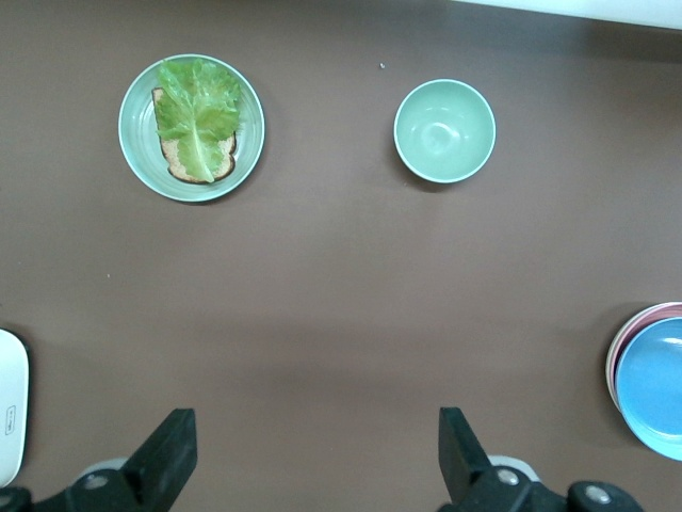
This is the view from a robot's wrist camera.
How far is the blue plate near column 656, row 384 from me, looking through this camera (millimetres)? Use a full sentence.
The depth of the blue plate near column 656, row 384 is 593 mm.
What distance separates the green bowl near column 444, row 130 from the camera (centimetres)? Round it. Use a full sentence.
The distance from the camera to the green bowl near column 444, row 130 is 57 cm.
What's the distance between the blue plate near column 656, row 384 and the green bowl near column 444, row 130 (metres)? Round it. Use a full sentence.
The distance from the blue plate near column 656, row 384 to the green bowl near column 444, row 130 is 0.48 m.
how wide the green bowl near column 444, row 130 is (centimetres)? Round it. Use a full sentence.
The real-world width of the green bowl near column 444, row 130 is close to 14 cm.
